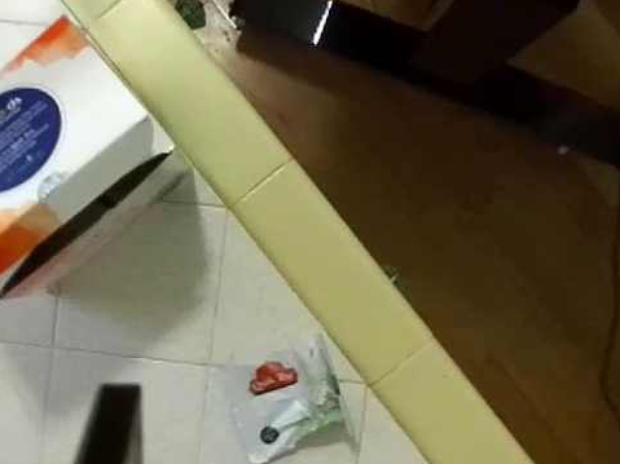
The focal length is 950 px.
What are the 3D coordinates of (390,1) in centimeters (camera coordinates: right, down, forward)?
(11.7, -34.5, 149.6)

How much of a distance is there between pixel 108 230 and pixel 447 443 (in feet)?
0.881

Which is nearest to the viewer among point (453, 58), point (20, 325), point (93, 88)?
point (93, 88)

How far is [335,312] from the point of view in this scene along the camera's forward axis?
0.645m

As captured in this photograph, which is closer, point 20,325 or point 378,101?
point 20,325

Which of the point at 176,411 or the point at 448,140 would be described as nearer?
the point at 176,411

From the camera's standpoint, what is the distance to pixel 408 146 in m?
1.541

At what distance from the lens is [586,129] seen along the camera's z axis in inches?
59.58

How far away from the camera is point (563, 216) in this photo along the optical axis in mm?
1549

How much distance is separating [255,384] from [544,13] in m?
0.523

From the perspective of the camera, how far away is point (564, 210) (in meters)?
1.549

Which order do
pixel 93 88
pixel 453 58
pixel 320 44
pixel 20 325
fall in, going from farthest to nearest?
1. pixel 320 44
2. pixel 453 58
3. pixel 20 325
4. pixel 93 88

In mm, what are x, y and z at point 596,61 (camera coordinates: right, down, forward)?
(436, -260, 1555)

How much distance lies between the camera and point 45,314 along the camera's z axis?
0.636 metres

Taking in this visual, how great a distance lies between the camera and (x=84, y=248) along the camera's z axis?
22.81 inches

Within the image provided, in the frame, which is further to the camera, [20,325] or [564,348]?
[564,348]

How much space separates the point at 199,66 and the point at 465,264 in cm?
96.7

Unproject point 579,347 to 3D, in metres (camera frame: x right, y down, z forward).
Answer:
(0.423, 0.185, 1.548)

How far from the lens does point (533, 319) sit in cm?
154.5

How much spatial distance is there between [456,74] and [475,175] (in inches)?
10.64

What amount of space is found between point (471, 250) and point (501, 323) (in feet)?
0.417

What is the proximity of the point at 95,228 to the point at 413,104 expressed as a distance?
1062mm

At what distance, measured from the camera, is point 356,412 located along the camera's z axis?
643mm
